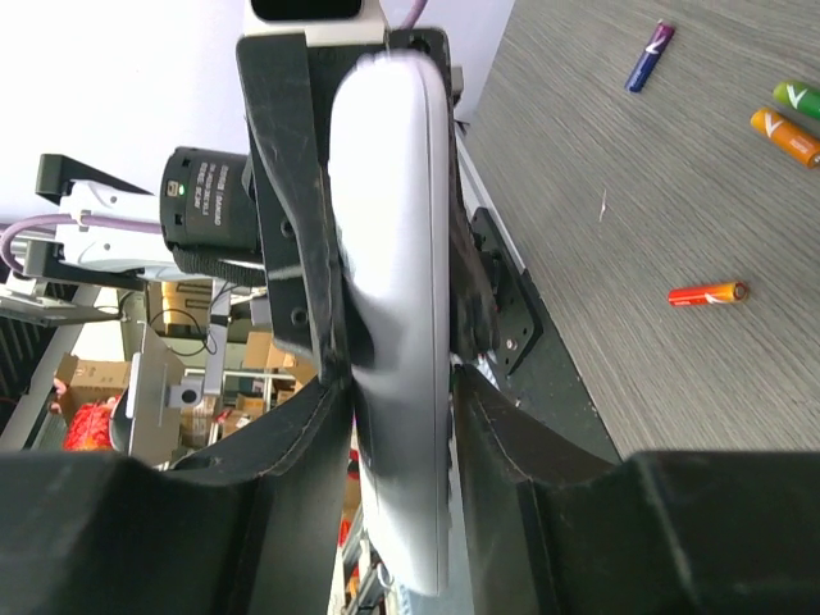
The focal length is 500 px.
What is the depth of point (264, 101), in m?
0.150
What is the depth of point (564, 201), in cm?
42.1
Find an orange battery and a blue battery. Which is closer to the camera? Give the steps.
Orange battery: at (733, 291), depth ≈ 25.1 cm
Blue battery: at (661, 35), depth ≈ 31.9 cm
Depths: 25.1 < 31.9
Answer: orange battery
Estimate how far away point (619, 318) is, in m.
0.341
